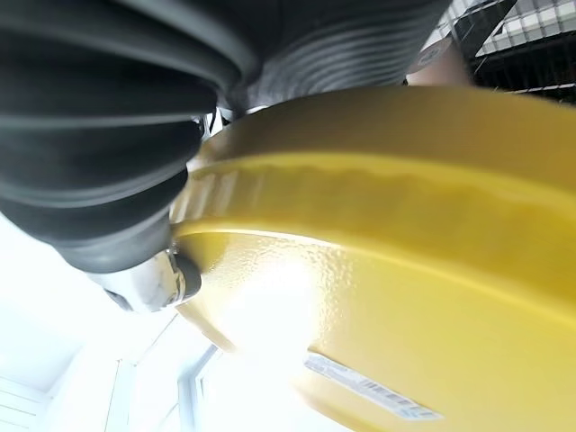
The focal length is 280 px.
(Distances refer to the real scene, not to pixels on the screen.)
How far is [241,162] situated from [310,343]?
0.102 metres

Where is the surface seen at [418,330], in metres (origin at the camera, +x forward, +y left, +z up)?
(0.097, -0.049, -0.034)

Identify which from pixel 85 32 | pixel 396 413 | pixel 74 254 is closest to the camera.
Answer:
pixel 85 32

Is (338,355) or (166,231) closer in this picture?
(166,231)

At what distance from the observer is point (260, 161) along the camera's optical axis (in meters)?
0.067

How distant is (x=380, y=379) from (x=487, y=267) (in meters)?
0.112

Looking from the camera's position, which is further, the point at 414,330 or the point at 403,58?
the point at 414,330

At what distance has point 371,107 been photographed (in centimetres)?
6.0

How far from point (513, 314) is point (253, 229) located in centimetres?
7.3

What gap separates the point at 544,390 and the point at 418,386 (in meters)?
0.045

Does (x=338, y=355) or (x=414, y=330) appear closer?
(x=414, y=330)

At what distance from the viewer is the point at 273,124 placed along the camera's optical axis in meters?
0.072

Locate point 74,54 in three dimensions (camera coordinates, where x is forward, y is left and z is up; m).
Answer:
(0.039, 0.028, 0.025)

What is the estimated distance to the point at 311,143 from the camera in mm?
61

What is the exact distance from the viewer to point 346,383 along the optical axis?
0.474ft

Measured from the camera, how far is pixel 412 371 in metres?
0.118

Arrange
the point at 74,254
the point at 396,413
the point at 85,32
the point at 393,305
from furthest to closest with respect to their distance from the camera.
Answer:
the point at 396,413, the point at 393,305, the point at 74,254, the point at 85,32

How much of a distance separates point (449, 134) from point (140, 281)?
8.6 cm

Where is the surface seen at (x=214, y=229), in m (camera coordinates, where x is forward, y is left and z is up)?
(0.074, 0.016, 0.001)

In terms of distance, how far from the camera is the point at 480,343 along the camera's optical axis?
0.090 meters

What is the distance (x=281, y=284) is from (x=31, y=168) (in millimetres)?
82

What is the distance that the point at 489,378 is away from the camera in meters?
0.102

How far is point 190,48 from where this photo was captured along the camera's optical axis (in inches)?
1.85
